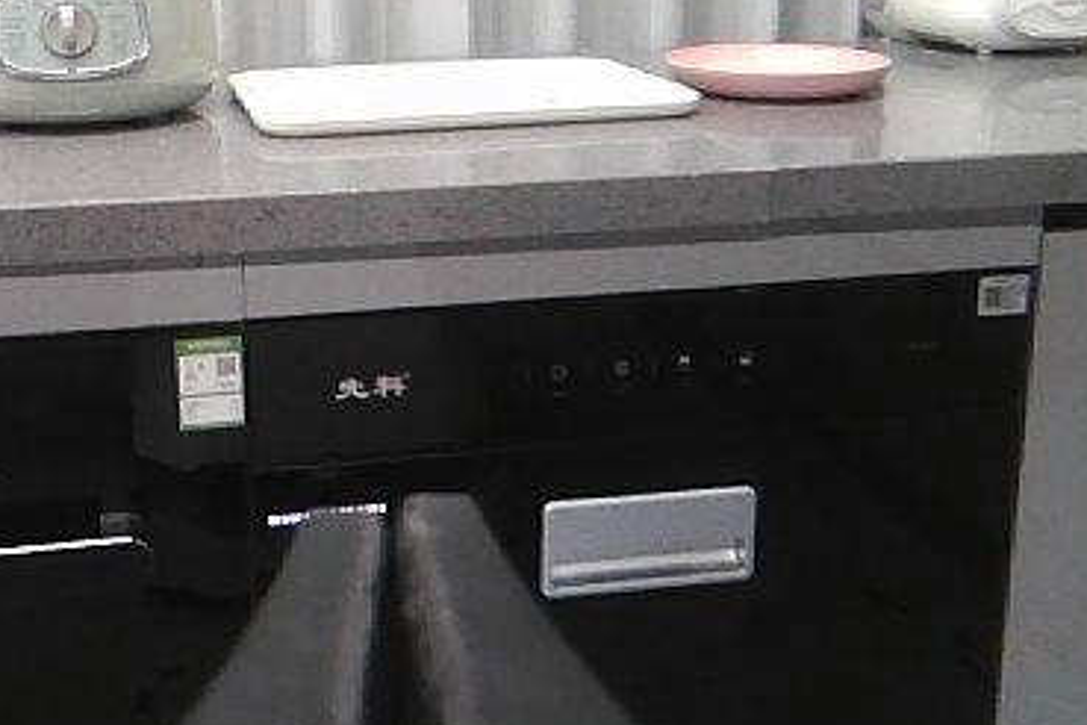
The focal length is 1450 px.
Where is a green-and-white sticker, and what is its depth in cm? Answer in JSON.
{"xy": [207, 361], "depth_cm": 98.3}
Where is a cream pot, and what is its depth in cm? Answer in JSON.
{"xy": [42, 30], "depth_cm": 111.1}
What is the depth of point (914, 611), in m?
1.132
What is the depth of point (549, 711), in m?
0.084
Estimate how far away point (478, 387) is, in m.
1.022
